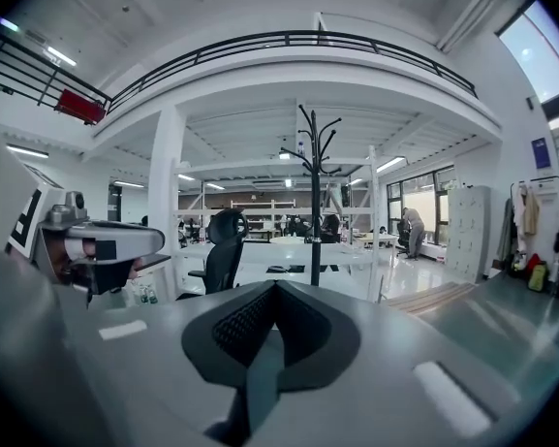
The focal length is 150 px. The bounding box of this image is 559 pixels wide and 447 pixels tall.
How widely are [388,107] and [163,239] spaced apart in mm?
2646

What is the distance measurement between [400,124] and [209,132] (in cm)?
334.4

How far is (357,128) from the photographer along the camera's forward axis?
2.06 m

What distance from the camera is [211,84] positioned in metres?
1.04

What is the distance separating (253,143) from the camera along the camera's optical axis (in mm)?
2731

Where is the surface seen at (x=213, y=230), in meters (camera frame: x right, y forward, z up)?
(-0.287, 0.611, -0.033)

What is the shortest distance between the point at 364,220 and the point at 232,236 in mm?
4737

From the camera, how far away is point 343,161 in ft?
3.57

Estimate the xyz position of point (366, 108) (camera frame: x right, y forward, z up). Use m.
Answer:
(1.240, 1.513, 1.597)

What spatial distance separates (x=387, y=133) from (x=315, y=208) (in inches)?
107.06

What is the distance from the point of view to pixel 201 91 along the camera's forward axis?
1.06 metres

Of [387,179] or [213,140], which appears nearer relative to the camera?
[213,140]

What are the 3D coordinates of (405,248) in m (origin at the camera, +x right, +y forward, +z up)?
(3.793, 3.635, -0.843)

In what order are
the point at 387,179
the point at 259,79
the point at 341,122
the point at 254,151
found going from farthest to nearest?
the point at 387,179 > the point at 254,151 > the point at 341,122 > the point at 259,79

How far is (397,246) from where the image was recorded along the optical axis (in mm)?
3923

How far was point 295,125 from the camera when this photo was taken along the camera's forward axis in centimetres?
210.7

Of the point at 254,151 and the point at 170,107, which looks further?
the point at 254,151

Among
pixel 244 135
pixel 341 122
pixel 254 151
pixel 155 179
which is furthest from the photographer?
pixel 254 151

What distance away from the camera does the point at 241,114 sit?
1.79 meters

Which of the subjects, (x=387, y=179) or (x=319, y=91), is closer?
(x=319, y=91)

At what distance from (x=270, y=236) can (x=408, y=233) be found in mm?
4267

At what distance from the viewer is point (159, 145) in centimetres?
115.5

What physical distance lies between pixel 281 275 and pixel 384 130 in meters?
2.96
